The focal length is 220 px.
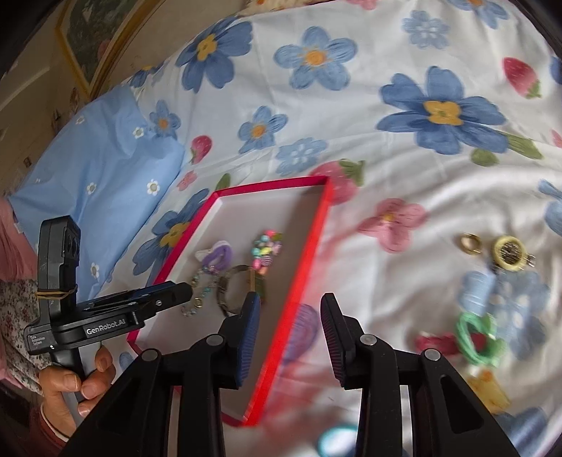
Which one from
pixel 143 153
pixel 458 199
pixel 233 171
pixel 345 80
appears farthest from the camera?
pixel 143 153

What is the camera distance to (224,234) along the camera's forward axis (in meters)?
0.326

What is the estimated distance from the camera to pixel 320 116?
0.449m

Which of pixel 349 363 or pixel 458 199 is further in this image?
pixel 458 199

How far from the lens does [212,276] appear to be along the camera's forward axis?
0.274 metres

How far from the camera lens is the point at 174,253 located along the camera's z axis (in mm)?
309

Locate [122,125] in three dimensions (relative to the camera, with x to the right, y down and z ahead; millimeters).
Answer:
(-620, -412, 637)

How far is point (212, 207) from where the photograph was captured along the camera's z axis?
0.375 metres

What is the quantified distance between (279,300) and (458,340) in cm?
16.7

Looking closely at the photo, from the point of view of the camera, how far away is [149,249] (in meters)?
0.451

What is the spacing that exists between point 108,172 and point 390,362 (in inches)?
36.30

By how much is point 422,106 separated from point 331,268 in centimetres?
38.9

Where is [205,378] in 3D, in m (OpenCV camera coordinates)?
(-0.024, 0.046, 0.055)

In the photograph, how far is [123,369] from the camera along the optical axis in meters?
0.256

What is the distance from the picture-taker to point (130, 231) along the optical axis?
556 mm

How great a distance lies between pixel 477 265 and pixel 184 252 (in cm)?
37.8

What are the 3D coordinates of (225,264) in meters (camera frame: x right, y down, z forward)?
(-0.071, 0.045, 0.275)

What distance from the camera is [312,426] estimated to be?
0.368ft

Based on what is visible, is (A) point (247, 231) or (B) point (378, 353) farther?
(A) point (247, 231)

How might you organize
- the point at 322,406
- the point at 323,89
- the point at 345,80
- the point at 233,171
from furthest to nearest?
the point at 233,171, the point at 323,89, the point at 345,80, the point at 322,406

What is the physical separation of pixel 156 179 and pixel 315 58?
568 mm

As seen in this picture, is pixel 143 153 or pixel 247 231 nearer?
pixel 247 231

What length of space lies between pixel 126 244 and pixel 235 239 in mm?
461
